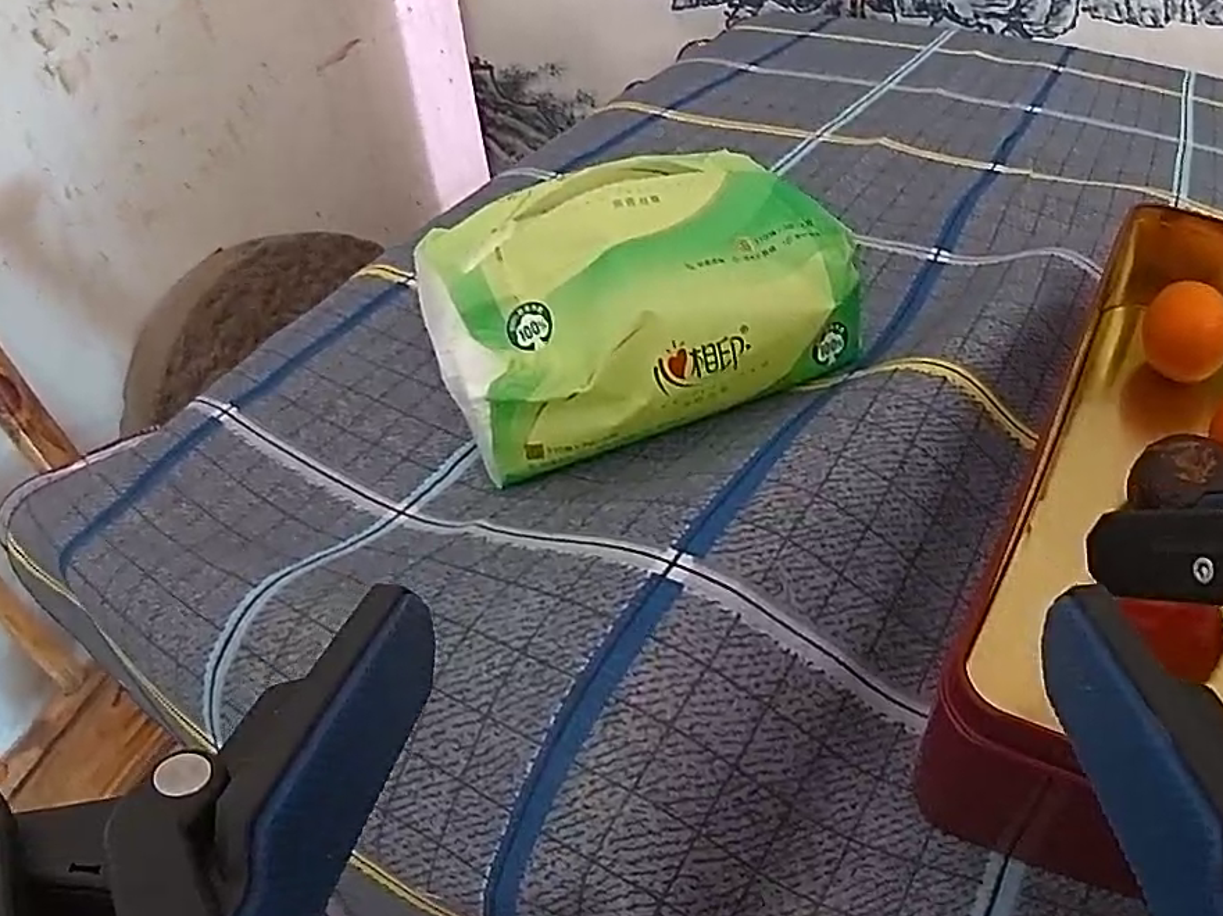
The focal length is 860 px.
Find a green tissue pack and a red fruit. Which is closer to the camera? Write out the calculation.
Green tissue pack: pixel (642, 315), depth: about 25.4 cm
Red fruit: pixel (1176, 634), depth: about 17.7 cm
Depths: 17.7 < 25.4
Closer to the camera: red fruit
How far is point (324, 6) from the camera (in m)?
0.858
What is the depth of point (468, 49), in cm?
98.9
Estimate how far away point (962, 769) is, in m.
0.150
